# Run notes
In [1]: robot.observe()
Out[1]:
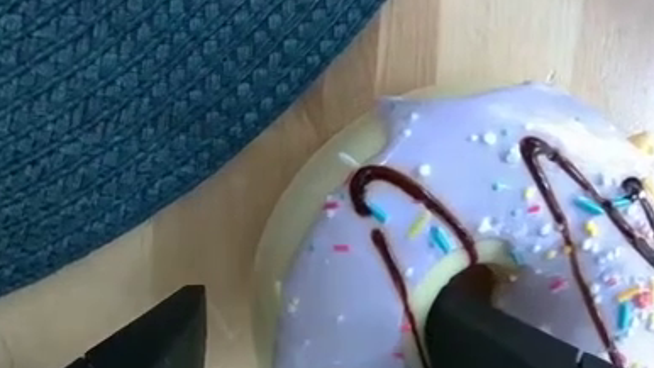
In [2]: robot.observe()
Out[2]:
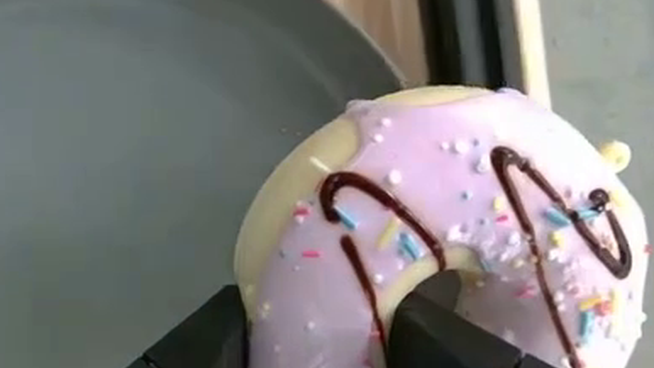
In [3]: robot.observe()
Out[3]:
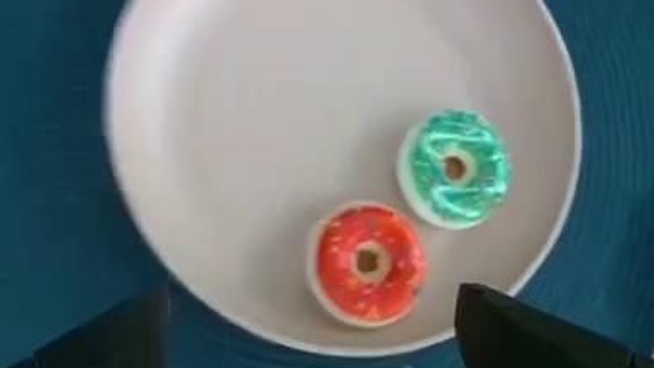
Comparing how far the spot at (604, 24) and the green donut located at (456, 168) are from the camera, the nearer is the green donut located at (456, 168).
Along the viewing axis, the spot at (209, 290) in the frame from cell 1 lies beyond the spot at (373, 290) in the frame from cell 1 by 2.4 centimeters.
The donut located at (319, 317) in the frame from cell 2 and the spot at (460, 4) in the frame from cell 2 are 10.6 centimeters apart.
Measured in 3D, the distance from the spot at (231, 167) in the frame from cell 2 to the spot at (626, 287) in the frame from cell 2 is 9.9 centimeters.
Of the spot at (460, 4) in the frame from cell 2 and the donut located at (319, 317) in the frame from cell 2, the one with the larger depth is the spot at (460, 4) in the frame from cell 2.
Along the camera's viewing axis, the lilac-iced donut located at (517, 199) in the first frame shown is 9.3 centimeters out.
